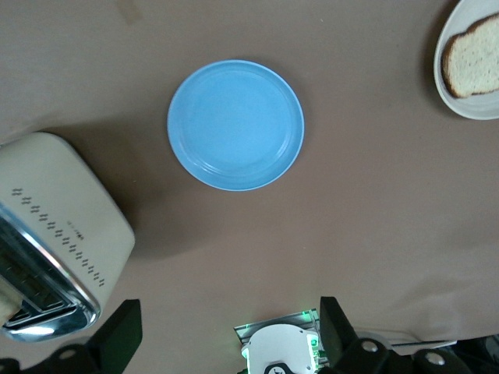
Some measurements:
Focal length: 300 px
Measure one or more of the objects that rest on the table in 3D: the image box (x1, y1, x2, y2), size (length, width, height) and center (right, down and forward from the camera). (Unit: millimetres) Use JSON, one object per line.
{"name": "blue plate", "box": [168, 60, 304, 191], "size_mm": [193, 193, 19], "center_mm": [-19, -86, 457]}

